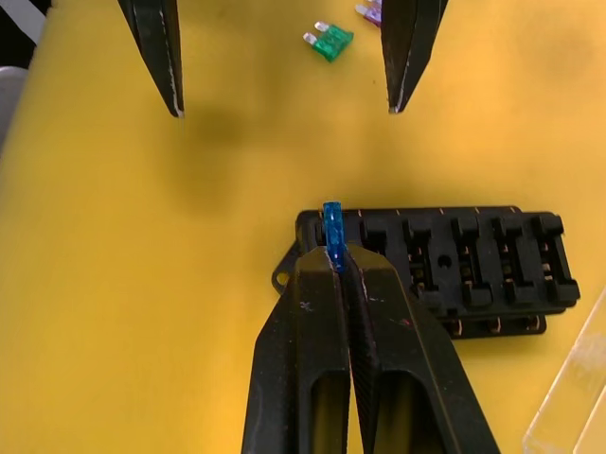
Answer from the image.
Input: Please tell me the depth of the small blue translucent plastic fuse near 331,228 as seen from the camera.
[1] 5.4 centimeters
[2] 21.8 centimeters
[3] 10.8 centimeters
Output: 3
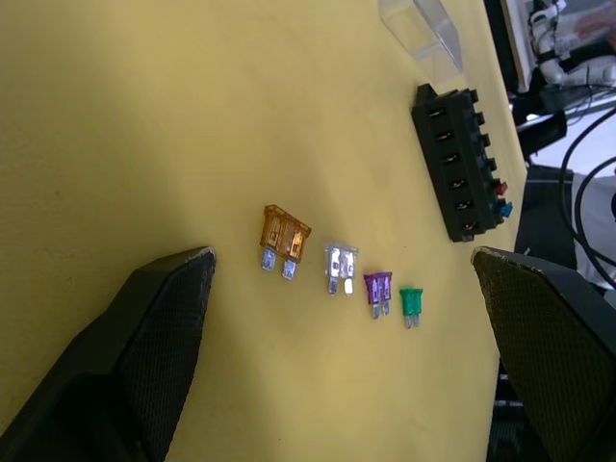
Input: Please tell me the depth of the surface at 214,325 as seen from the camera.
[1] 17.4 centimeters
[2] 9.5 centimeters
Output: 2
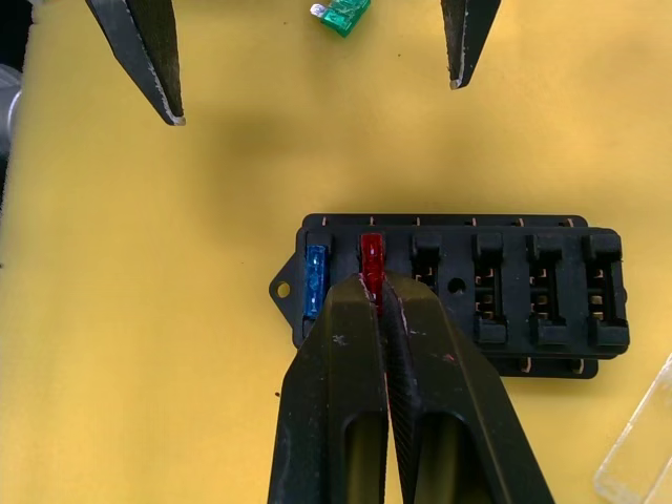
Input: Please tell me the depth of the red fuse near 370,252 as seen from the camera.
[1] 23.3 centimeters
[2] 5.1 centimeters
[3] 10.9 centimeters
[4] 49.8 centimeters
Output: 3
